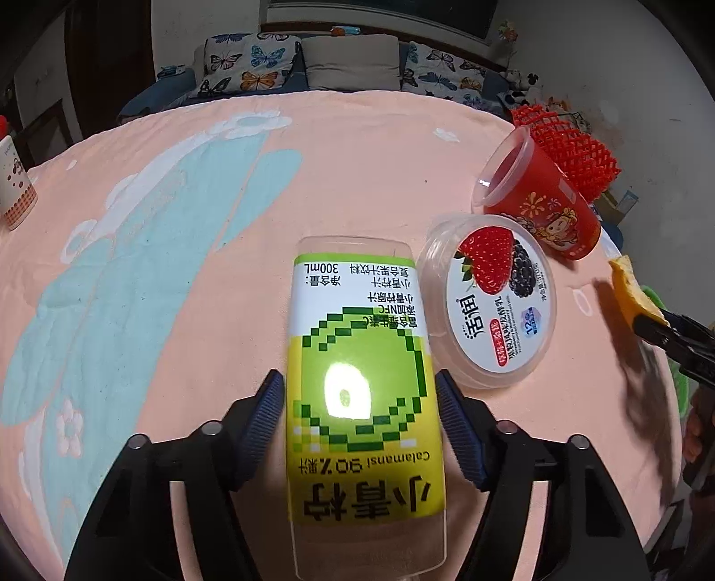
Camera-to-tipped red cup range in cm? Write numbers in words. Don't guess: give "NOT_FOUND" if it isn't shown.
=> seventeen centimetres
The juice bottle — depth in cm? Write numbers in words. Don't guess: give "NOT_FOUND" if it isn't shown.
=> nine centimetres
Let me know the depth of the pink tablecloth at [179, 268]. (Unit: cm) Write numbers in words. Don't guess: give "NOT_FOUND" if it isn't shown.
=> fifteen centimetres
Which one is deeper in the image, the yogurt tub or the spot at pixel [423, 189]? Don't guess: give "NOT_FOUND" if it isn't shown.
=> the spot at pixel [423, 189]
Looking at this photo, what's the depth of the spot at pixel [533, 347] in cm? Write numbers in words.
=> twelve centimetres
